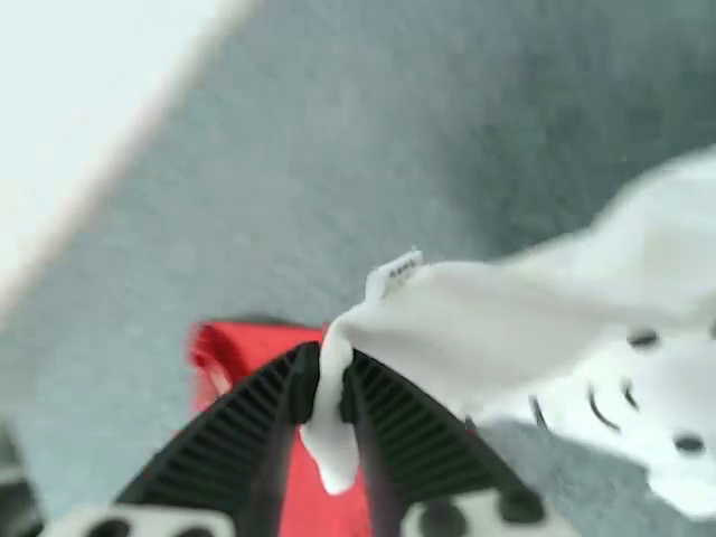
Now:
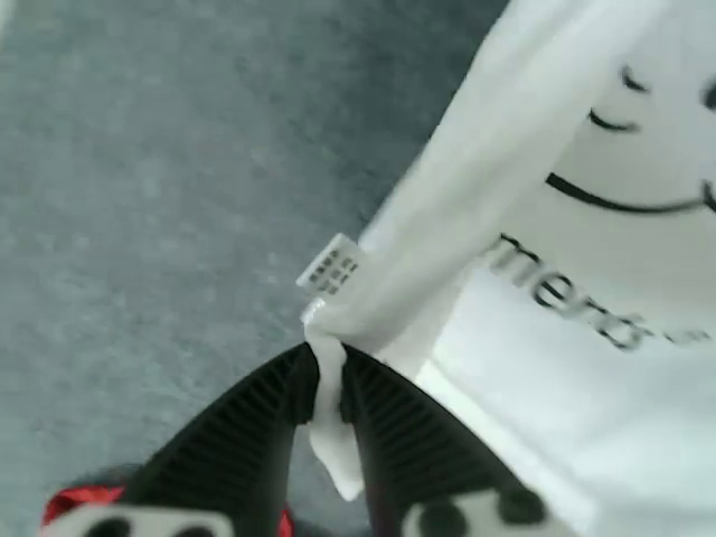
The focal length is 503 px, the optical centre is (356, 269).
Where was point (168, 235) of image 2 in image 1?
[353, 157]
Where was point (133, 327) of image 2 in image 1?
[305, 215]
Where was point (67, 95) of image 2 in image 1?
[316, 49]
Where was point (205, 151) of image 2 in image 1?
[400, 106]
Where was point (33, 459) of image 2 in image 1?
[192, 295]
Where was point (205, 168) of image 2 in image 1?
[396, 117]
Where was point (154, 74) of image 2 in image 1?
[383, 48]
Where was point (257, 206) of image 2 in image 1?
[424, 150]
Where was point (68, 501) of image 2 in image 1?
[211, 330]
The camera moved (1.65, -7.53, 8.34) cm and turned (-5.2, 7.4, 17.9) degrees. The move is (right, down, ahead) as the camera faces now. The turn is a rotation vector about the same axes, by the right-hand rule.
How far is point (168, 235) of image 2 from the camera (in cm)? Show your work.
Same point in image 1: (353, 157)
Lens distortion: small
Without the rotation = (353, 157) rotated by (5.2, -7.4, -17.9) degrees = (245, 124)
Disparity in y = 124 - 235 = -111 px
Pixels from centre = 124 - 269 = -145 px
Depth = (focal length × move down - pixels from centre × move ahead) / disparity = (503 × (-7.53) - (-145) × 8.34) / (-111) = (-3787.59 - (-1209.3)) / (-111) = -2578.29 / (-111) = 23.2 cm
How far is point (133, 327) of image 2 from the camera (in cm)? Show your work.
Same point in image 1: (305, 215)
Lens distortion: small
Without the rotation = (305, 215) rotated by (5.2, -7.4, -17.9) degrees = (216, 196)
Disparity in y = 196 - 327 = -131 px
Pixels from centre = 196 - 269 = -73 px
Depth = (focal length × move down - pixels from centre × move ahead) / disparity = (503 × (-7.53) - (-73) × 8.34) / (-131) = (-3787.59 - (-608.82)) / (-131) = -3178.77 / (-131) = 24.3 cm
